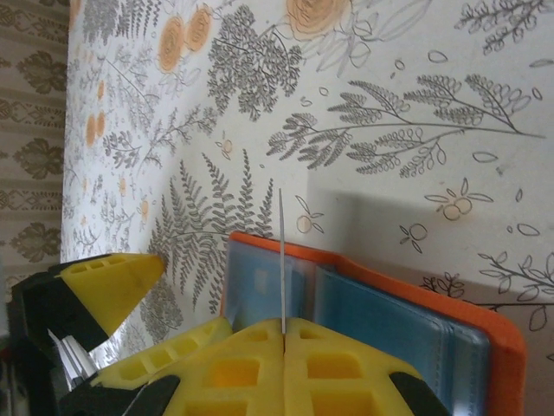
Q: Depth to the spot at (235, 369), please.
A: About 72 mm.
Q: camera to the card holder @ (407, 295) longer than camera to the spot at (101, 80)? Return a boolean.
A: false
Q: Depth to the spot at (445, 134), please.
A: Approximately 108 mm.
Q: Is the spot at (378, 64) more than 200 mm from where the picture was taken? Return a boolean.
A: false
